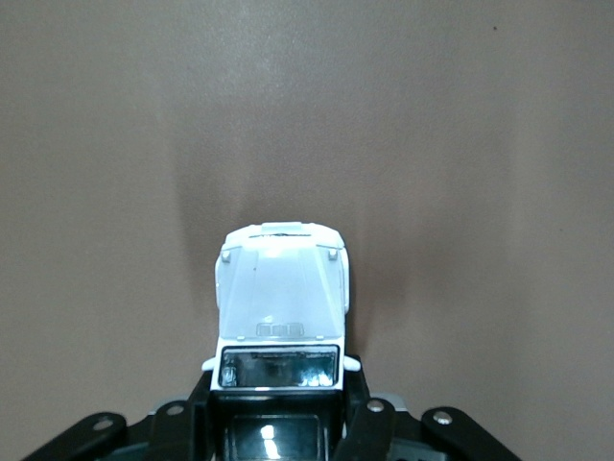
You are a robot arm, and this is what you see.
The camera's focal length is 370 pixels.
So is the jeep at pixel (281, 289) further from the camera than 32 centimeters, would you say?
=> no
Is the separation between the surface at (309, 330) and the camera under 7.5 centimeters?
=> no
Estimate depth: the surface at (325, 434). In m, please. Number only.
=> 0.124
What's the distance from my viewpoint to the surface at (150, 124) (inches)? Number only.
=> 6.1
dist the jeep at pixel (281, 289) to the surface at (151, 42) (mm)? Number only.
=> 114
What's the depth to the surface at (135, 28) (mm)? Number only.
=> 151
